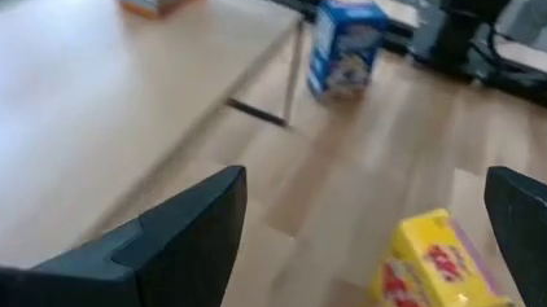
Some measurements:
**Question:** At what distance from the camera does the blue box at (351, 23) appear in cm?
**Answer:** around 47.7 cm

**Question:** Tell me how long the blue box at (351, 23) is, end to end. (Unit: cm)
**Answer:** around 11.9 cm

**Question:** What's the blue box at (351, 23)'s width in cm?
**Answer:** around 7.6 cm

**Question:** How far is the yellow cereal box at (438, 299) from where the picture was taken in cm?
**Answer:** around 24.3 cm

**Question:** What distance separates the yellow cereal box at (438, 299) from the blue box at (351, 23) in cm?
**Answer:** around 31.7 cm

